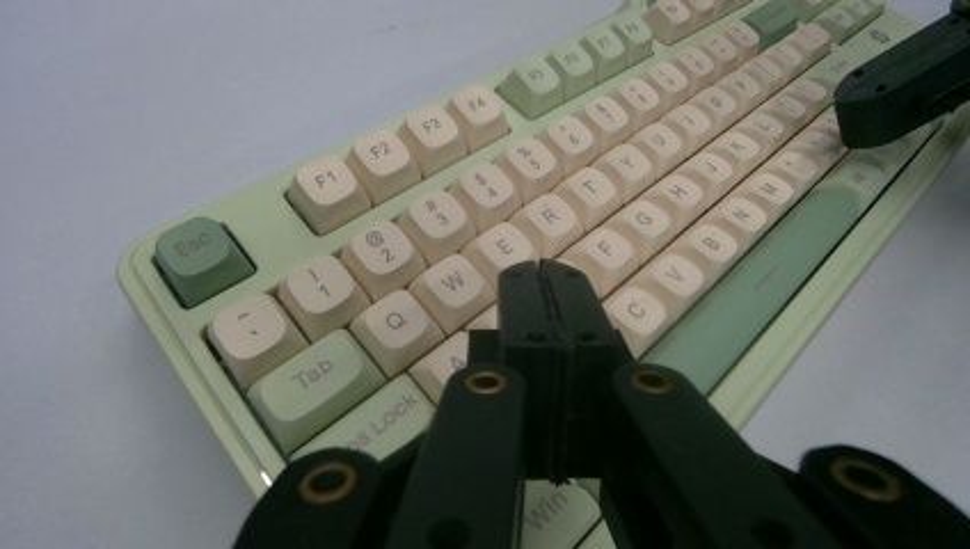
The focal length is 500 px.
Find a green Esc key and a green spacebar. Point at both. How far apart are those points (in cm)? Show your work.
Green Esc key: pixel (204, 264), depth ~ 12.2 cm
Green spacebar: pixel (705, 341), depth ~ 13.5 cm
Offset in the image plane ~ 13.1 cm
Depth offset = 13.5 - 12.2 = 1.3 cm
Total distance = sqrt(offset in the image plane**2 + depth offset**2) = sqrt(13.1**2 + 1.3**2) = 13.2 cm
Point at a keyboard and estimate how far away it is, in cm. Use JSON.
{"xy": [641, 158], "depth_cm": 16.9}
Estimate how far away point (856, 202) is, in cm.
17.3
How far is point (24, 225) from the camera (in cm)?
16.7
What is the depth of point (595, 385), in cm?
7.5
